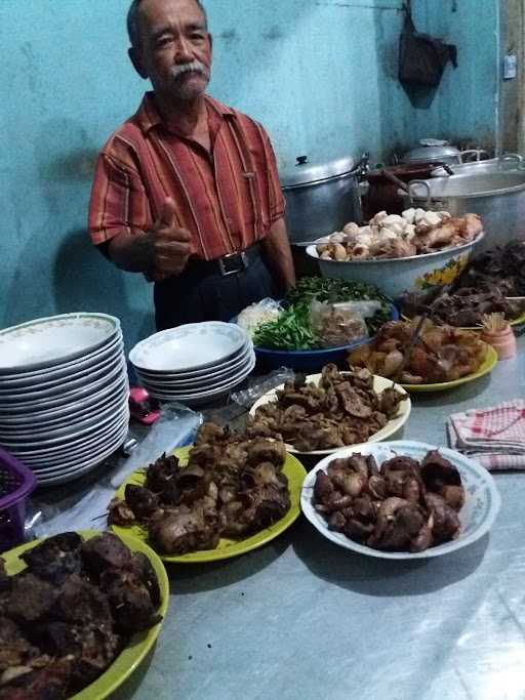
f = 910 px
**Question:** How far away does the green vegetable dish sit from the point where this was shot?
A. 1.7 m
B. 3.1 m
**Answer:** A. 1.7 m

**Question:** Estimate the camera's range to the plate of fried food located at (401, 500).
A. 0.6 m
B. 1.2 m
**Answer:** B. 1.2 m

**Question:** How much distance separates the camera from the bowl of boiled egg located at (399, 250)?
A. 4.4 m
B. 1.7 m
C. 2.8 m
**Answer:** B. 1.7 m

**Question:** Work out how far the white ceramic plate located at (469, 513) is from the camera's viewpoint.
A. 3.9 m
B. 1.2 m
C. 2.1 m
D. 7.1 m
**Answer:** B. 1.2 m

**Question:** Is the surface at (86, 98) further back in the scene than the surface at (508, 558)?
A. Yes
B. No
**Answer:** A. Yes

